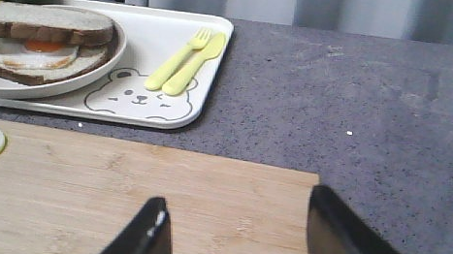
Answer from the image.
1. Report the depth value at the wooden board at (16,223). Answer in centimetres.
35 centimetres.
2. What lateral correction lines the TCP up with the tray at (118,98)? Answer in centimetres.
Left 13 centimetres.
3. In this wrist-cam shot, is the wooden board right of the fingers?
No.
4. The tray at (118,98): how far in front of the fingers, along the direction the hand points? Answer in centimetres.
38 centimetres.
